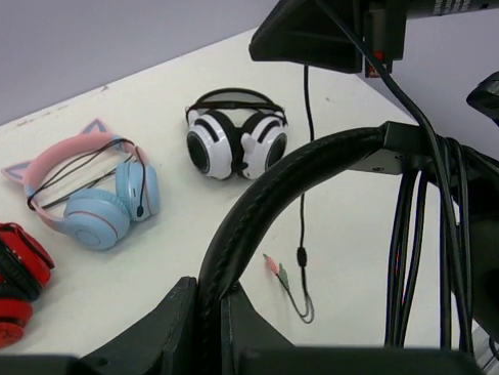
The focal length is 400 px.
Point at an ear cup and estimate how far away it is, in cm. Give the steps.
Location: (97, 219)
Edges: (68, 204), (125, 233)
Apparent size = sqrt((125 - 68)**2 + (233 - 204)**2) = 64 px
Actual size ~ 8.0 cm
Distance = focal length * actual size / apparent size = 400 * 8.0 / 64 = 50.0 cm
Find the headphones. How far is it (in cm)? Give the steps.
Location: (223, 150)
Edges: (187, 133), (285, 133)
Apparent size = 285 - 187 = 98 px
Actual size ~ 14.4 cm
Distance = focal length * actual size / apparent size = 400 * 14.4 / 98 = 58.8 cm
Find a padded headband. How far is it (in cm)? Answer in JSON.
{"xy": [84, 142], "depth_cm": 61.8}
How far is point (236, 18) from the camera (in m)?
0.80
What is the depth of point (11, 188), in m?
0.59
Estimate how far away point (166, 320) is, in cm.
10.1
